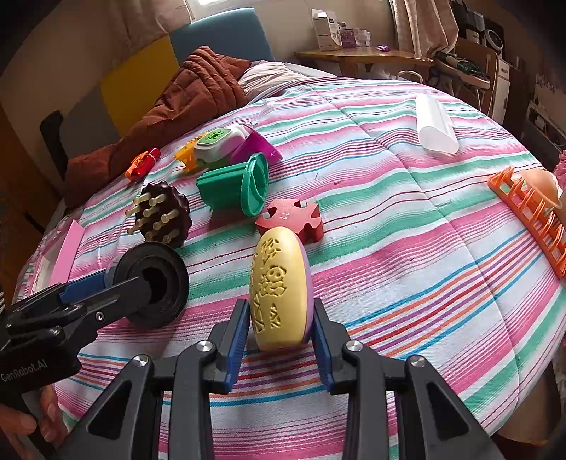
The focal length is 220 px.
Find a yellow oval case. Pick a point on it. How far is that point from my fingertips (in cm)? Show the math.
Where the fingertips would meet: pixel (279, 306), depth ≈ 12.9 cm
Yellow oval case: pixel (279, 293), depth ≈ 10.1 cm
Forward = object depth − fingertip depth = 10.1 − 12.9 = -2.8 cm
Right of the fingertips ≈ -0.1 cm
Down from the fingertips ≈ -1.4 cm
Distance = √(forward² + right² + down²) = √((-2.8)² + (-0.1)² + (-1.4)²) = 3.1 cm
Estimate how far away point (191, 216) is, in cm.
20.8
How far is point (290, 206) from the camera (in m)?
0.16
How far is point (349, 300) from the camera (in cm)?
12.2
